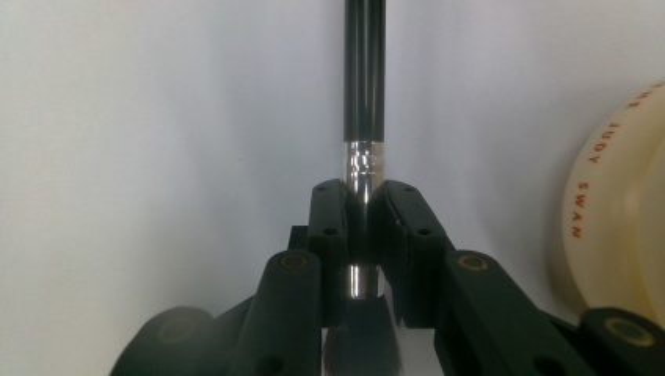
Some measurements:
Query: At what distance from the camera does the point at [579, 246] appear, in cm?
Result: Seen from the camera, the point at [579, 246] lies at a depth of 10.6 cm.
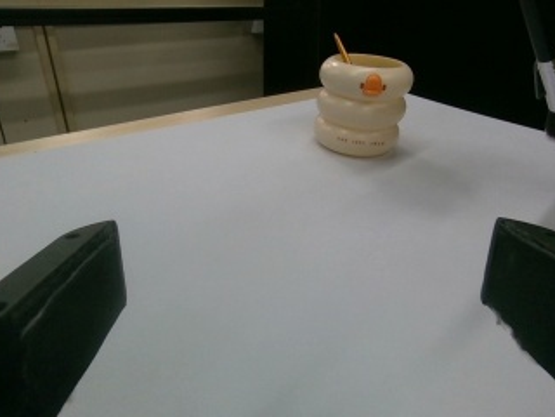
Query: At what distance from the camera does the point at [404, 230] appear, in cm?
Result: Seen from the camera, the point at [404, 230] lies at a depth of 31.8 cm.
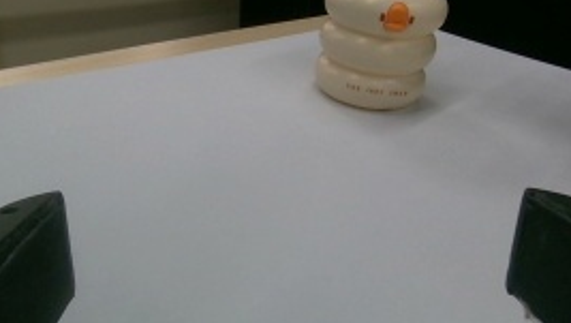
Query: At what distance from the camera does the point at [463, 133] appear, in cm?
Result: Seen from the camera, the point at [463, 133] lies at a depth of 40.3 cm.
